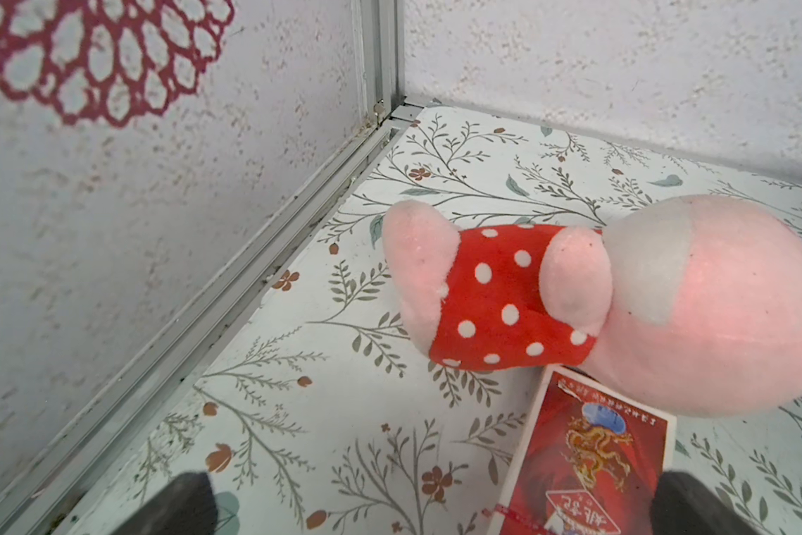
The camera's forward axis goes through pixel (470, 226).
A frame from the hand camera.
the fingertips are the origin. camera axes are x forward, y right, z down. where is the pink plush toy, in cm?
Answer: (7.4, 9.2, -2.5)
